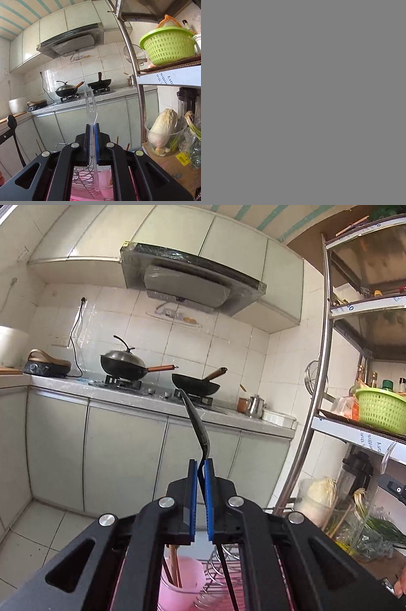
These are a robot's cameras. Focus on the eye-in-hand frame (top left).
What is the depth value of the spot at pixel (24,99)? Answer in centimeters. 108.7 centimetres
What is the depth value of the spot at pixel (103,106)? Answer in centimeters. 95.0 centimetres
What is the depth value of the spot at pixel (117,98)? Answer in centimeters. 93.4 centimetres
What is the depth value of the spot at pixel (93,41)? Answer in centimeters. 120.7 centimetres
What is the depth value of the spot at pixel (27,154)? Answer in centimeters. 72.3 centimetres
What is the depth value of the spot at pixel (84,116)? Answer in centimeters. 97.2 centimetres
